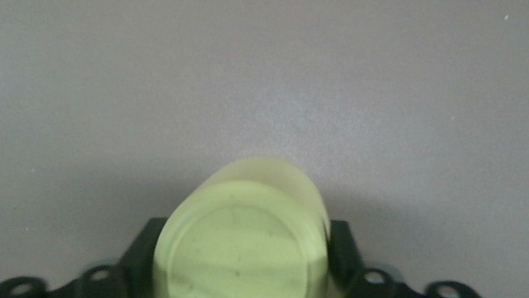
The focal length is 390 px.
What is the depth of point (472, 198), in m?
0.201
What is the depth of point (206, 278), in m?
0.123
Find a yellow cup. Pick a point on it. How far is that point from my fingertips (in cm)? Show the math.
Where the fingertips would meet: pixel (251, 239), depth ≈ 16.4 cm
Yellow cup: pixel (240, 271), depth ≈ 12.2 cm
Forward = object depth - fingertip depth = 12.2 - 16.4 = -4.2 cm
Right of the fingertips ≈ -0.1 cm
Down from the fingertips ≈ -0.5 cm
Total distance = sqrt(forward^2 + right^2 + down^2) = sqrt((-4.2)^2 + (-0.1)^2 + (-0.5)^2) = 4.2 cm
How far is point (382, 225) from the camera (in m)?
0.200
